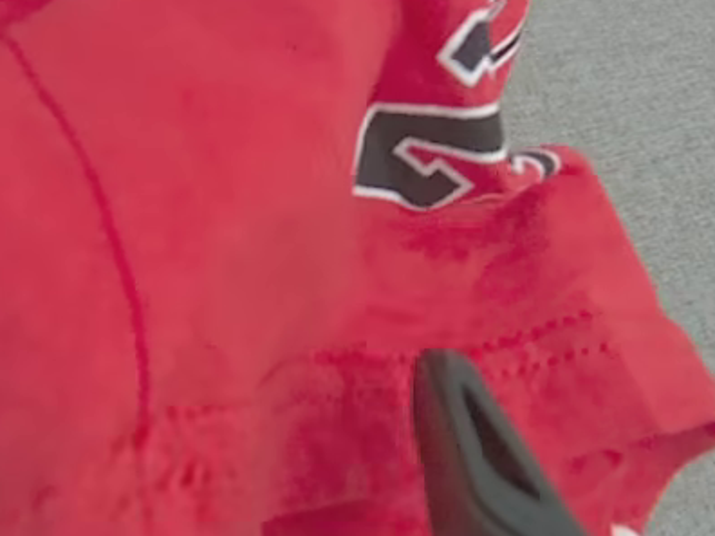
<question>Find the depth of the spot at pixel (566, 367). Tell me briefly.</question>
<answer>Roughly 13.6 cm from the viewpoint.</answer>
<question>Give me the depth of the spot at pixel (542, 341). Answer in a sentence.</question>
<answer>The camera is 13.7 cm from the spot at pixel (542, 341).</answer>
<question>Please tell me the depth of the spot at pixel (596, 405) as seen from the camera. Tell me briefly.</question>
<answer>Depth: 13.5 cm.</answer>
<question>depth of the spot at pixel (416, 175)
Answer in a sentence.</question>
<answer>The camera is 14.4 cm from the spot at pixel (416, 175).</answer>
<question>Based on this photo, what's the distance between the spot at pixel (596, 405) and the spot at pixel (416, 175)? Tell me briefly.</question>
<answer>Close to 4.5 cm.</answer>
